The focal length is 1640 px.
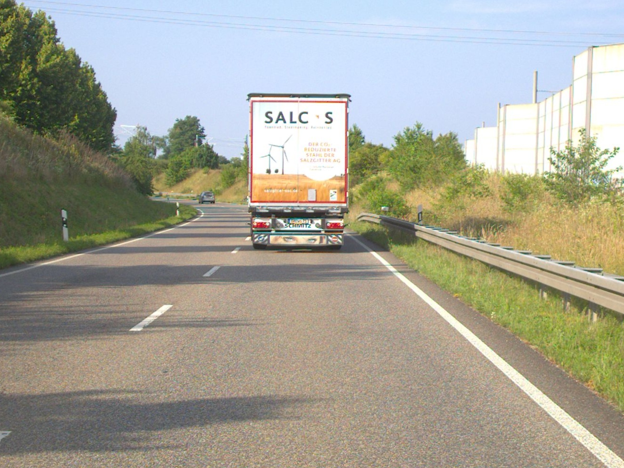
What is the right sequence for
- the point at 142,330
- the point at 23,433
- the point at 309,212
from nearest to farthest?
the point at 23,433, the point at 142,330, the point at 309,212

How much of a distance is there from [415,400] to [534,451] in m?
2.35

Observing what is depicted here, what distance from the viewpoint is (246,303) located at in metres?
22.1

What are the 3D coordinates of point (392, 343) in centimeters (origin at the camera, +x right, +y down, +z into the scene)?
(81, 110, 1651)

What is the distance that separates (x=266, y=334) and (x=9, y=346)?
2868mm

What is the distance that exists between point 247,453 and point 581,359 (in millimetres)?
5733

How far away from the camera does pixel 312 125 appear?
4087 centimetres

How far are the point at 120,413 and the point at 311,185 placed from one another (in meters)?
29.7

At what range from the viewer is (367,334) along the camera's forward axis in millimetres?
17363

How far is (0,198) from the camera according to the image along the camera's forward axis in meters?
53.6

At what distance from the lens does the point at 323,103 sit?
40856 millimetres

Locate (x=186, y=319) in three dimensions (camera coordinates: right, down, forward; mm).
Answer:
(-1474, 990, 19259)

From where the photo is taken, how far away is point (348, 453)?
31.5 feet

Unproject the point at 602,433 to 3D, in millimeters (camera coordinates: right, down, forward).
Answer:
(1858, 1266, 10458)

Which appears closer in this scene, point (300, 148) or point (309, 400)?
point (309, 400)

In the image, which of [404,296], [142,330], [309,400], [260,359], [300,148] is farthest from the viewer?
[300,148]

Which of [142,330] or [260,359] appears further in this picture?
[142,330]

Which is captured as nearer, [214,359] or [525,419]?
[525,419]

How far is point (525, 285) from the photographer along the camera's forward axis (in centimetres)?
2399

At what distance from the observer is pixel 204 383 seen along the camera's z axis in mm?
12969

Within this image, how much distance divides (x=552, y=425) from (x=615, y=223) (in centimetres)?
2156

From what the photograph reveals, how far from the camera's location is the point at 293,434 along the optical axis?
1022 cm

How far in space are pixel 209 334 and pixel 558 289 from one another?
7.11 meters
